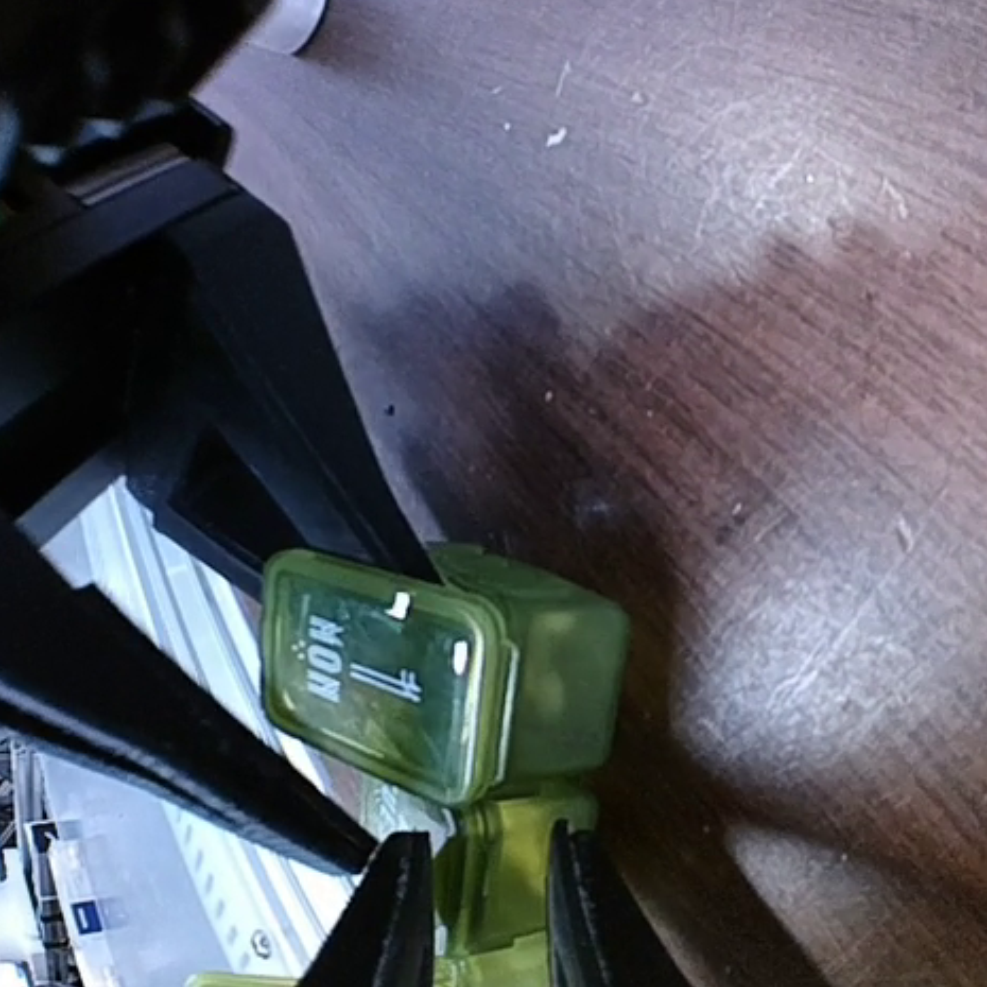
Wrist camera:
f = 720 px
Operator: Suppose a robot must pull the white bottle cap at pixel 287,24, not push it, so it ends up further off-centre in the image. Which side of the white bottle cap at pixel 287,24 should the gripper hold, right or left?
Robot: left
Operator: Of left or right, which half of the picture contains the white bottle cap at pixel 287,24?
Robot: left
